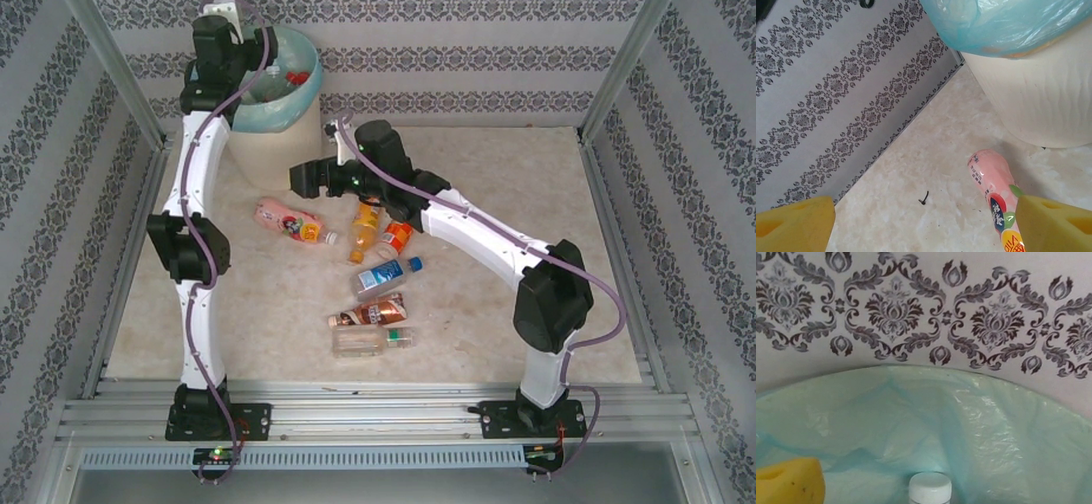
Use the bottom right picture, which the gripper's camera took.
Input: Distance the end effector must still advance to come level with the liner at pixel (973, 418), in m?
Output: 0.113 m
